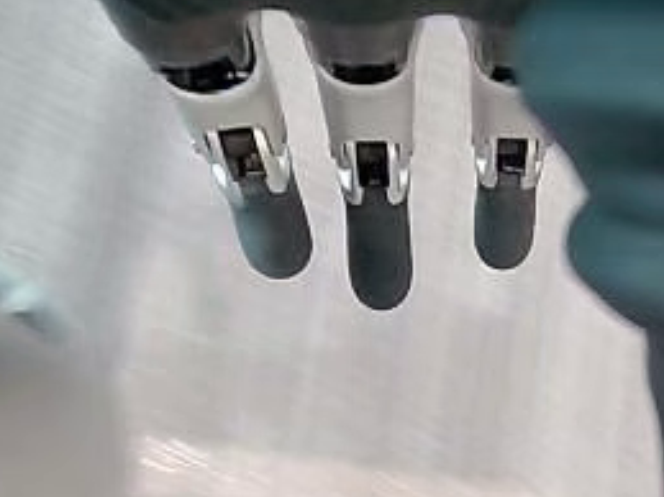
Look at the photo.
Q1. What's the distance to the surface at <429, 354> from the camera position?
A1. About 22.7 inches.

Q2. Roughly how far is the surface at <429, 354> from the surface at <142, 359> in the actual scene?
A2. About 8.1 inches.

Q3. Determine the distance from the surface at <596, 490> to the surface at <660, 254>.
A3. About 23.1 inches.

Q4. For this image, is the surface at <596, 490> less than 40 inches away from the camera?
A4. Yes.

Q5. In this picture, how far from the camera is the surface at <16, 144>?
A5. About 21.2 inches.

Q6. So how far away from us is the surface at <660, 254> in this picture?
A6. About 2.3 inches.

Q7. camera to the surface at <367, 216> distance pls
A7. About 6.5 inches.

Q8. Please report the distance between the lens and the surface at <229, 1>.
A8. About 3.7 inches.

